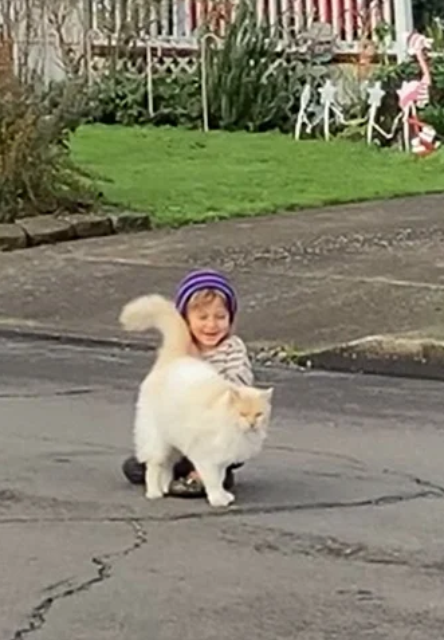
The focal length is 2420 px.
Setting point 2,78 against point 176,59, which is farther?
point 176,59

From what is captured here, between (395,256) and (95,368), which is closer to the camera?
(95,368)

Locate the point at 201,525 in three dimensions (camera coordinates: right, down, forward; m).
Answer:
(-0.07, 0.69, 8.14)

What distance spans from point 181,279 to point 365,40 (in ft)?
26.8

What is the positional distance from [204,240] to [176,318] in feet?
21.8

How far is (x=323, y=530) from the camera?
26.5ft

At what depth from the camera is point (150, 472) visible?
8.50 metres

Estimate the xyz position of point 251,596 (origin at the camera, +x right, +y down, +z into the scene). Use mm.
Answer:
(87, 818, 7187)

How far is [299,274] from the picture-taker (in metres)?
13.9

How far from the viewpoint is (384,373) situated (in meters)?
11.7

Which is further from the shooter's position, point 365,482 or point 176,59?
point 176,59

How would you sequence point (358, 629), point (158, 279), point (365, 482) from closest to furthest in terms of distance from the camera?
point (358, 629) → point (365, 482) → point (158, 279)

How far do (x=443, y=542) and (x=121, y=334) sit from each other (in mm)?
4850

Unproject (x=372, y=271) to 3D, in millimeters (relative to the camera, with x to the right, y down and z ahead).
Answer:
(863, -278, 13910)

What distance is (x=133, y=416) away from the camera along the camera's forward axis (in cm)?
1028

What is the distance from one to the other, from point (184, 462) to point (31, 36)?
350 inches

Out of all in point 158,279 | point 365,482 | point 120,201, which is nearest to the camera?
point 365,482

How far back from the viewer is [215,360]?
28.1 feet

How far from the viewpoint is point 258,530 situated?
807 centimetres

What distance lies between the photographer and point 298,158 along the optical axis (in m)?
19.2

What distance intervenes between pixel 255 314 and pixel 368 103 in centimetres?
763

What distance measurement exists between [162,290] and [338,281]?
1016mm

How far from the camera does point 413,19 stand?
21.8 meters
